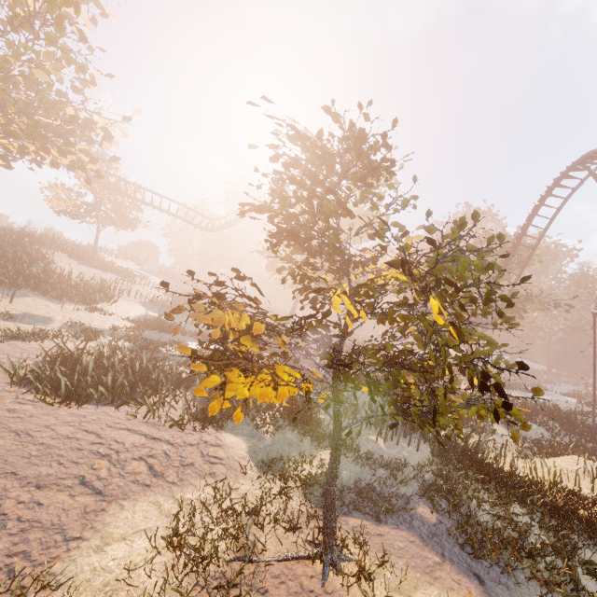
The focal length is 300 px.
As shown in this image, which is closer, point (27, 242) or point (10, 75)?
point (10, 75)

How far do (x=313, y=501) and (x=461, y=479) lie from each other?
5.56m

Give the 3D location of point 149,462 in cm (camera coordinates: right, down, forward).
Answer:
(-346, 380, 693)

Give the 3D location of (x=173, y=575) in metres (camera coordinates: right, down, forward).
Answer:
(-1.95, 4.29, 4.63)

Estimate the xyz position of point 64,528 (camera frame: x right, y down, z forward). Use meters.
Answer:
(-3.82, 3.76, 4.88)

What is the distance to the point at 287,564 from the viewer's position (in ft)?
17.1

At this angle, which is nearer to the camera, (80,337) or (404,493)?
(404,493)

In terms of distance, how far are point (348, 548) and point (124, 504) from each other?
4336mm

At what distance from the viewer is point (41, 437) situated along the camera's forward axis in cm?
653

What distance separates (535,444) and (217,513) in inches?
908

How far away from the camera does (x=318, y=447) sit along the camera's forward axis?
384 inches

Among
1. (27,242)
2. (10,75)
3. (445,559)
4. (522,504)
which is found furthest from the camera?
(27,242)

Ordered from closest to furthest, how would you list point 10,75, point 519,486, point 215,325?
point 215,325, point 519,486, point 10,75

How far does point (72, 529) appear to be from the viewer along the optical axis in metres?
4.90

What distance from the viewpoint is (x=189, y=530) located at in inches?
209

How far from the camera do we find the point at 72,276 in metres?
26.2

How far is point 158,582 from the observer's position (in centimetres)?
447

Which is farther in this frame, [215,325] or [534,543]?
[534,543]

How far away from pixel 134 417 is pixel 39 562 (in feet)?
13.3

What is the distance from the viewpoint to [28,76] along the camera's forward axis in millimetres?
12711

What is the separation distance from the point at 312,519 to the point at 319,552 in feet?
3.31

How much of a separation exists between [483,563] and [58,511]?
7.95 metres

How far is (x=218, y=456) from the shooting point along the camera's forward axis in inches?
312
